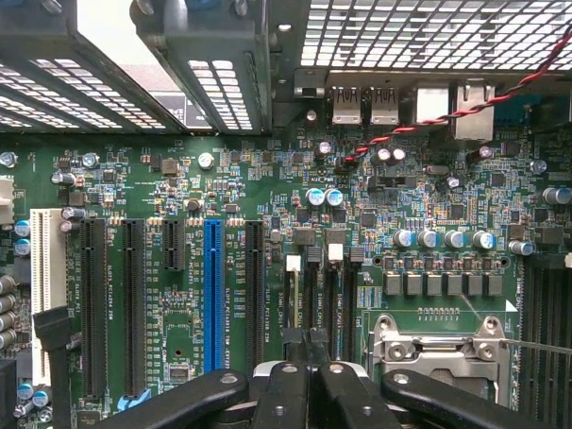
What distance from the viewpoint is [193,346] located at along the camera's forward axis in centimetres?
19.4

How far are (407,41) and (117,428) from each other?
5.60 inches

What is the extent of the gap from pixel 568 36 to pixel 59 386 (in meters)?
0.243

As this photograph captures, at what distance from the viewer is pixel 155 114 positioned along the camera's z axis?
15.4cm

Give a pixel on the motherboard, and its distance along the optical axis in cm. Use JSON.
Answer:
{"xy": [265, 235], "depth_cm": 19.3}

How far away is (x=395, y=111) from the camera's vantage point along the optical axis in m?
0.178

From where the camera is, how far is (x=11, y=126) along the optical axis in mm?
174

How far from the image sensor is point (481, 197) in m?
0.196

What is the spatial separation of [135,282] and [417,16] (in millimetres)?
166

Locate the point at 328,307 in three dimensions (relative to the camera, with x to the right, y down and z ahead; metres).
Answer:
(0.022, 0.049, 0.193)

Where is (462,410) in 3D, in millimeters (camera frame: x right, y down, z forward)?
(41, 45, 85)

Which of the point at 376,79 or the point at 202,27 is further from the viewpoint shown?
the point at 376,79

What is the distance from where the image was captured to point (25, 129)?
18.1 centimetres

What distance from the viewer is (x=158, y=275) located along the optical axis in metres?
0.193

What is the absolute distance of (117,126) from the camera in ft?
0.568

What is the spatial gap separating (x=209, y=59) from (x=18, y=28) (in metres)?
0.042

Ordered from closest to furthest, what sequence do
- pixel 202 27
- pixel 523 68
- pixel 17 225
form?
pixel 202 27
pixel 523 68
pixel 17 225

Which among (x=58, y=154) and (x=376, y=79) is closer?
(x=376, y=79)
